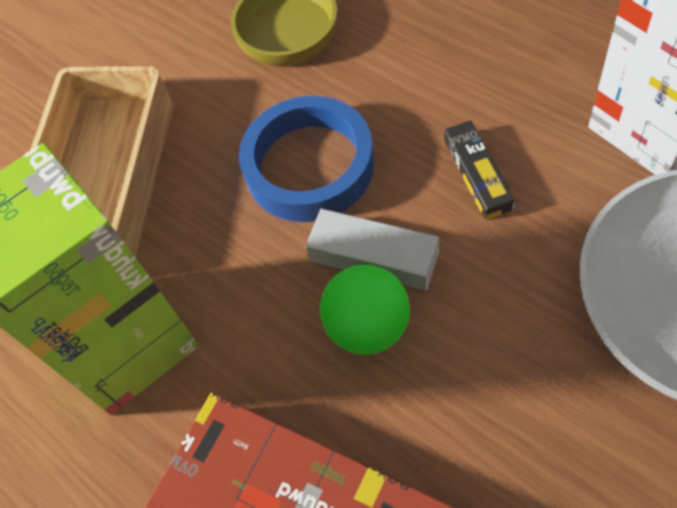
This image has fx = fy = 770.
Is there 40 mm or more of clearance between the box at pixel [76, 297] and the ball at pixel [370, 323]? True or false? true
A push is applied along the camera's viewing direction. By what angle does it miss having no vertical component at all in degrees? 60
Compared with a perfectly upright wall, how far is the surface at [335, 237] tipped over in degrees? 90
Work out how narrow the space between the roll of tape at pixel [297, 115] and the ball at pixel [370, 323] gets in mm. 63
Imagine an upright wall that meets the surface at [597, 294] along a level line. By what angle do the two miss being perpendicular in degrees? 36
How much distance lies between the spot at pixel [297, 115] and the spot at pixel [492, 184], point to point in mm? 158
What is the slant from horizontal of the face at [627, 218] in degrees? 32
